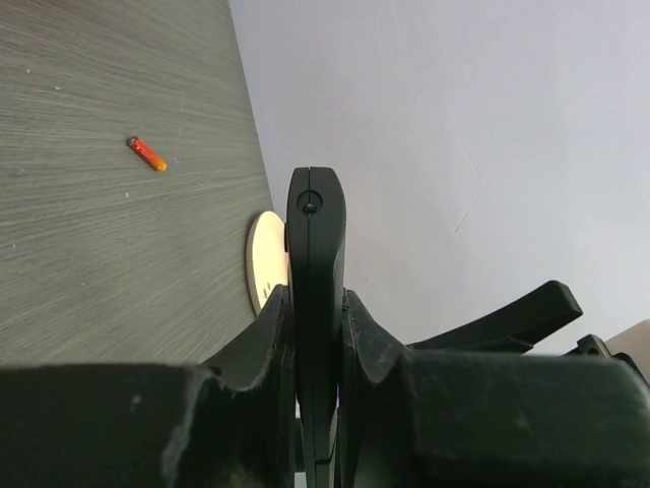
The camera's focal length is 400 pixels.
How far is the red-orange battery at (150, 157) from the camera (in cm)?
35.8
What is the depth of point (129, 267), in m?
0.32
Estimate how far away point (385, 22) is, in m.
0.65
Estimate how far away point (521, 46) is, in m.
0.63
